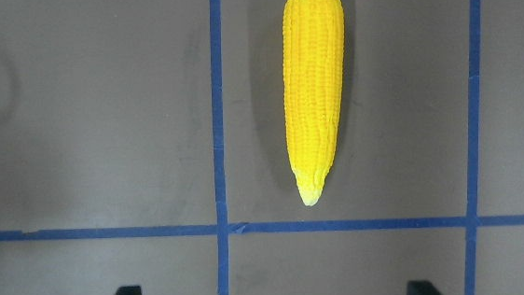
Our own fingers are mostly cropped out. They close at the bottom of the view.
depth of the corn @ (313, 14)
Answer in a sentence. The camera is separated from the corn by 35.1 centimeters.
The corn right of the gripper? Yes or no? yes
